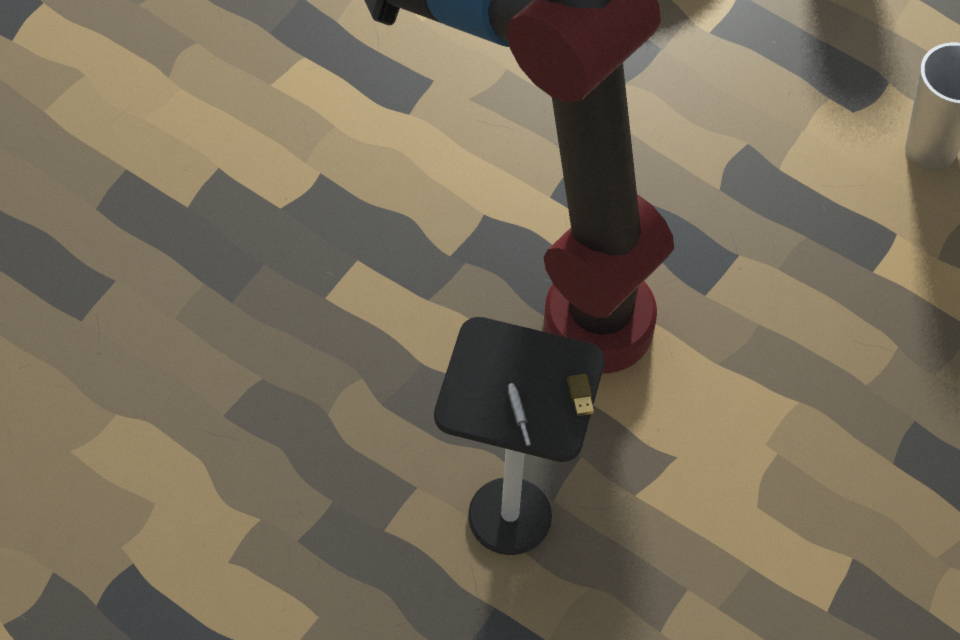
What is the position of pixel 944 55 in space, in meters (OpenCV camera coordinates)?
(0.405, -0.231, 1.717)

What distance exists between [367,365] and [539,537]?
0.706 feet

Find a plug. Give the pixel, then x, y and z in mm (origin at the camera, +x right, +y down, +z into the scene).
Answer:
[580,394], at (71, 53, 1392)

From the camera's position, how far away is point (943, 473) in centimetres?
162.2

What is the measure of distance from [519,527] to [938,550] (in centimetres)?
33.8

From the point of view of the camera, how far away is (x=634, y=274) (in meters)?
1.558

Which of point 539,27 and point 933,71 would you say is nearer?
point 539,27

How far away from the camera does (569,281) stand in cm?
157.7

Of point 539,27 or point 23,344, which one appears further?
point 23,344

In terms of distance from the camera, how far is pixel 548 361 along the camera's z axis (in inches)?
55.66

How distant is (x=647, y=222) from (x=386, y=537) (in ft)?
1.074

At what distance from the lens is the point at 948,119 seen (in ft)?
5.579

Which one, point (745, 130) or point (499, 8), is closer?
point (499, 8)

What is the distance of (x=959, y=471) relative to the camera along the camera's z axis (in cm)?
162.3

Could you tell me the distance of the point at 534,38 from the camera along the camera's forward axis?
4.345 feet

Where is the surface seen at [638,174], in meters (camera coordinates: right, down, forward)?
(0.142, -0.131, 1.770)

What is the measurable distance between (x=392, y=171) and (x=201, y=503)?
0.361m

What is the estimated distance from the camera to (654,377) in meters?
1.663
